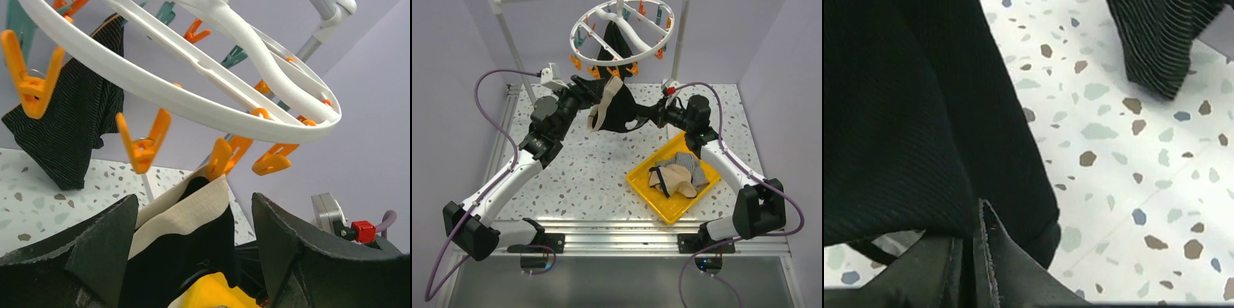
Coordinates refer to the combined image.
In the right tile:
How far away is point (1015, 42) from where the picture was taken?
1.778 ft

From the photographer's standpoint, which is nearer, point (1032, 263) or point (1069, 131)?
point (1032, 263)

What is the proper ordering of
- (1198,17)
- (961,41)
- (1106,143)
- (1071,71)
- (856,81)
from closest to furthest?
(856,81), (961,41), (1198,17), (1106,143), (1071,71)

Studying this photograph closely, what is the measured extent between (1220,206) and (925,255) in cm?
39.3

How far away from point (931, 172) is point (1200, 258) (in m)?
0.35

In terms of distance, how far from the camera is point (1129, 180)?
0.45 meters

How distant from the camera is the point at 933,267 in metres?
0.09

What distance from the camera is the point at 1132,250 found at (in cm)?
41.4

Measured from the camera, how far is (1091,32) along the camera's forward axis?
553 mm

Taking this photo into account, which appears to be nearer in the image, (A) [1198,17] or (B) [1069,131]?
(A) [1198,17]

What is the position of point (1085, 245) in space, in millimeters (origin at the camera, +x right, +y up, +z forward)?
(47, -78, 415)

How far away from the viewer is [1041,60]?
52.8 cm

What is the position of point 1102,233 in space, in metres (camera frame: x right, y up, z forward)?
(0.062, -0.068, 0.421)

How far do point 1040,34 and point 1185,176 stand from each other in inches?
8.86

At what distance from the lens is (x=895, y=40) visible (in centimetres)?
12.7

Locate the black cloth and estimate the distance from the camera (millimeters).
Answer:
[856, 60], 118 millimeters

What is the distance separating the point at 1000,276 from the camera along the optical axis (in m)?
0.09

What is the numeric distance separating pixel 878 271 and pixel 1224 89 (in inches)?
15.15
